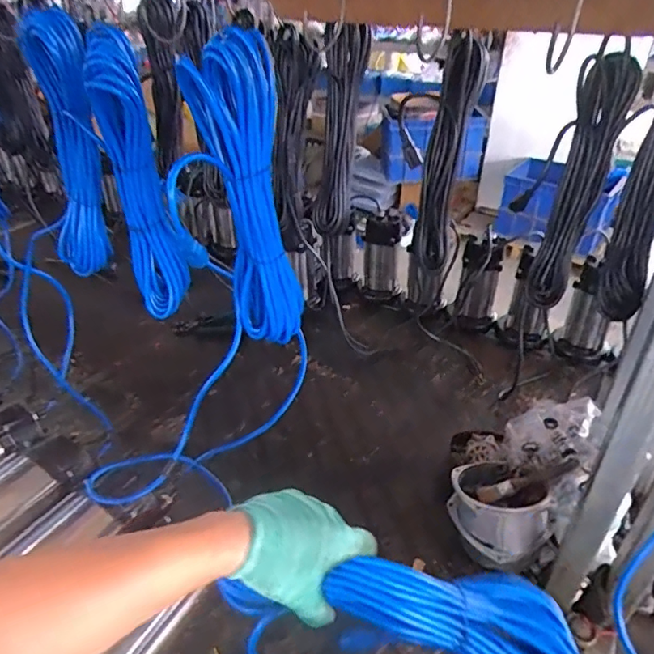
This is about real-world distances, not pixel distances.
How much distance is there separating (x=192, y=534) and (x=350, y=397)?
25.89 inches

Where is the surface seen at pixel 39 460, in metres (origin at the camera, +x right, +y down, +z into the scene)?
(-0.424, 0.196, 0.771)

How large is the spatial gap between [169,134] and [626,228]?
0.83 metres

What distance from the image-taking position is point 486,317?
1.23 meters

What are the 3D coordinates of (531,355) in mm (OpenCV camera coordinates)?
(463, 65, 1185)

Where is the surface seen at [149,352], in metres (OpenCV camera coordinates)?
(-0.405, 0.058, 1.192)

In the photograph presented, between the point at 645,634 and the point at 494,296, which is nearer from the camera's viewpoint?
the point at 645,634

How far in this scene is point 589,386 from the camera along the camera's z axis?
1062mm

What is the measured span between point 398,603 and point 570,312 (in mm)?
855

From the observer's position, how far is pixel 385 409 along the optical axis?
1.06 meters

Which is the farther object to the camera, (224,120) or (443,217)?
(443,217)

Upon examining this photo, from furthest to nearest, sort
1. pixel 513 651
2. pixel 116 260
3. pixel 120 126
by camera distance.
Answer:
pixel 116 260 → pixel 120 126 → pixel 513 651

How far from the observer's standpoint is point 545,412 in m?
0.80

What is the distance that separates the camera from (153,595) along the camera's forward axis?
0.41m

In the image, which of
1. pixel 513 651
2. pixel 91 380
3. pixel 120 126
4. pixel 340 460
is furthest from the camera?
pixel 91 380

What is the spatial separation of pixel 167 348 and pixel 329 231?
1.630 ft

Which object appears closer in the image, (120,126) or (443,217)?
(120,126)

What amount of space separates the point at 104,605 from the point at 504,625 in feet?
1.18

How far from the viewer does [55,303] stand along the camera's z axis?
1.11 meters

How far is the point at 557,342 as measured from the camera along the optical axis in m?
1.18

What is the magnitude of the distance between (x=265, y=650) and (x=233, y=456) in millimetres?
341

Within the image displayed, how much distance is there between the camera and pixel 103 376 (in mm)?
1130

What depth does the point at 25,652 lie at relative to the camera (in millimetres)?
365
